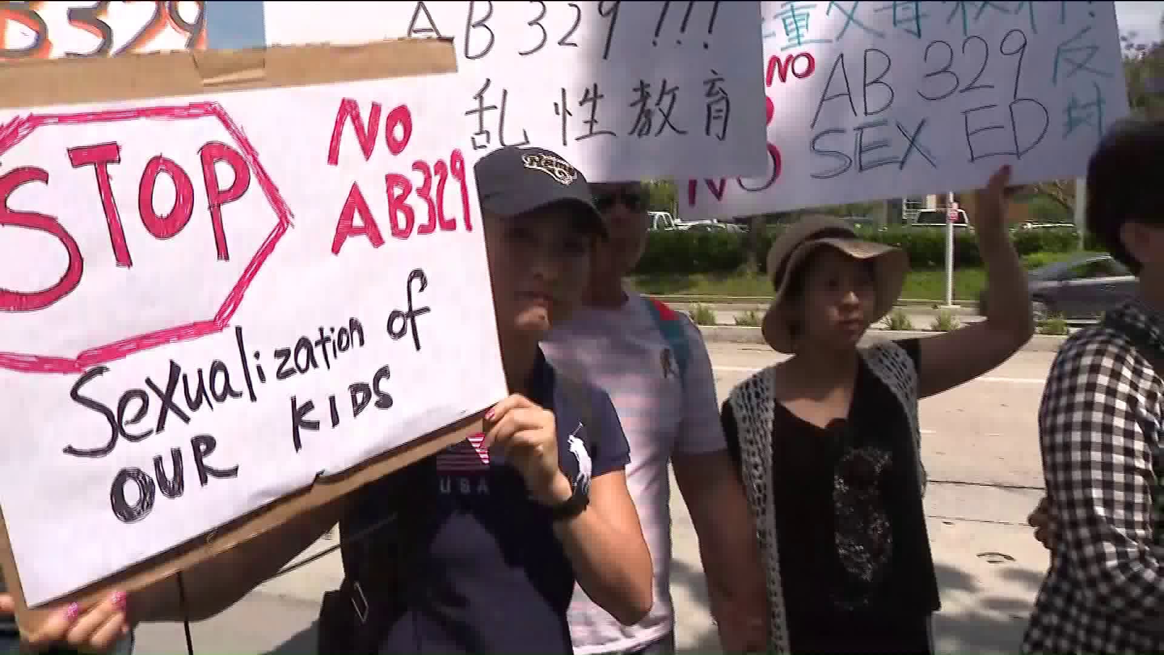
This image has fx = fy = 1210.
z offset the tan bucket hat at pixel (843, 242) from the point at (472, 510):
0.49 meters
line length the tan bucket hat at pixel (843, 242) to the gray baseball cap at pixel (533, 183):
0.78 meters
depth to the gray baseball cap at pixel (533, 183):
2.18 meters
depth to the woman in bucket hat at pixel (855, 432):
2.57 meters
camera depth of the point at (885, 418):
2.59 meters
